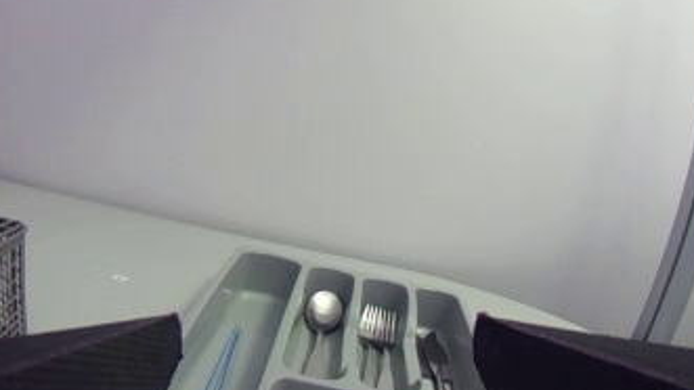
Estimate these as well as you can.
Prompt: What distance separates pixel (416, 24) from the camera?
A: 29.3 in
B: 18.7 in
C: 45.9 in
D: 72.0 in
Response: A

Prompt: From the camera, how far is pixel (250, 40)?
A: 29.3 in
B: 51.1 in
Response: A

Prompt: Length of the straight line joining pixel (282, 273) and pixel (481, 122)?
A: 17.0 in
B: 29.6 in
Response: A

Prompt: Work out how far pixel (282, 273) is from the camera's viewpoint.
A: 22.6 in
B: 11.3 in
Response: A

